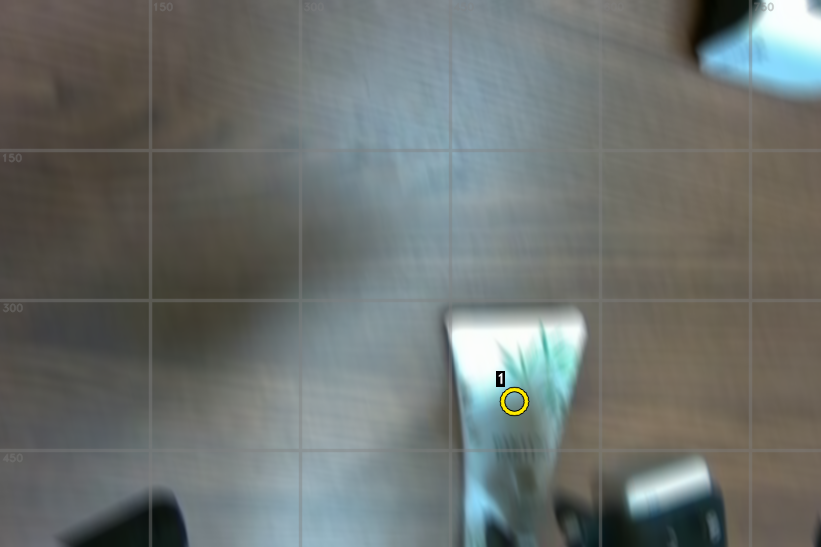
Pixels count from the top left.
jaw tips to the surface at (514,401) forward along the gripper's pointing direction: 21.8 cm
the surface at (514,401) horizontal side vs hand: right
